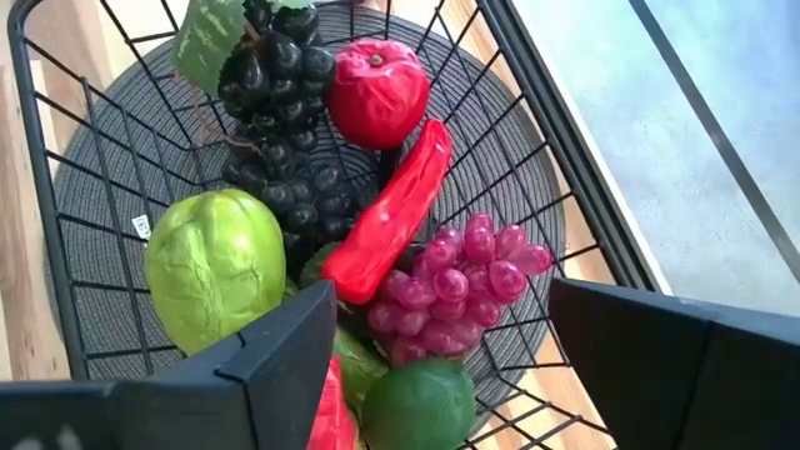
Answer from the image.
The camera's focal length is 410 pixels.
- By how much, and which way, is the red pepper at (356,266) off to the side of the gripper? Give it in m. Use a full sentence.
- Lining my fingers up with the red pepper at (356,266) takes a sideways move of 0.038 m left.
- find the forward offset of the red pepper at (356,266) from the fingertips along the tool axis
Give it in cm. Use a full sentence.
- The red pepper at (356,266) lies ahead of the gripper tips, along the gripper axis, by 9.9 cm.
